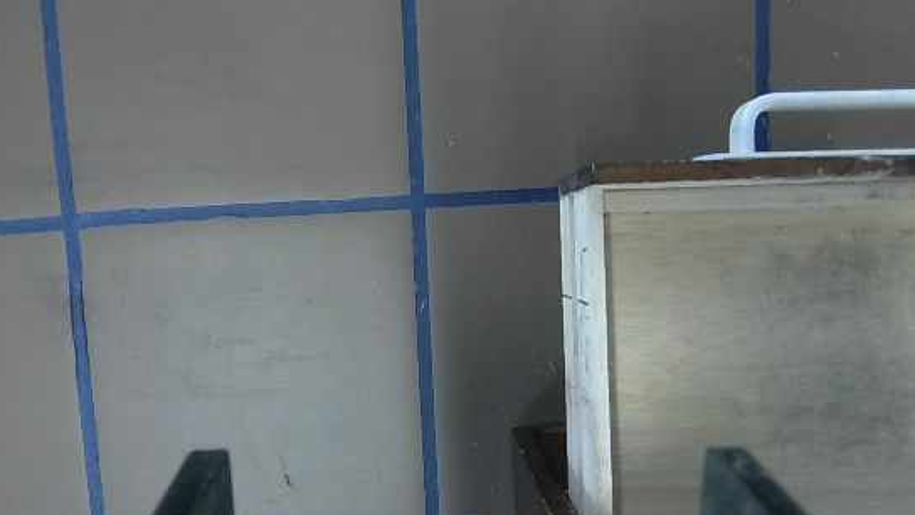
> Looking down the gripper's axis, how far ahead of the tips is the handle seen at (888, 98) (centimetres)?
Approx. 25.9cm
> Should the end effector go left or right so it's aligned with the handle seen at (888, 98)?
Right
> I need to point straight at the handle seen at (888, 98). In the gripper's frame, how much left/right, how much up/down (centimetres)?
Right by 22.2cm, then up by 7.2cm
